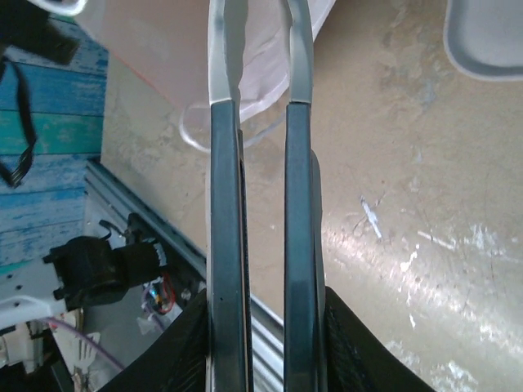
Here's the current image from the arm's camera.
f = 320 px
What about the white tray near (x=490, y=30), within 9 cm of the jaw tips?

no

